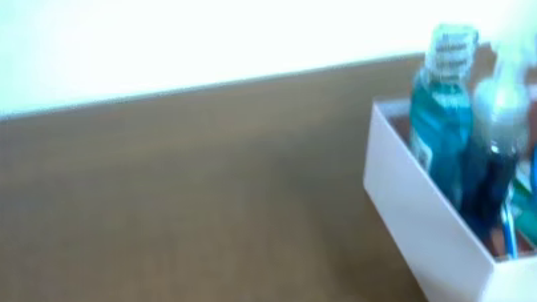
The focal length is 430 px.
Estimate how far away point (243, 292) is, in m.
0.335
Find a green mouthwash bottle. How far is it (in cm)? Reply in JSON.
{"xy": [441, 107], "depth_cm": 30.1}
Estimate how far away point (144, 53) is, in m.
0.549
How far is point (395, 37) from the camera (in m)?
0.679
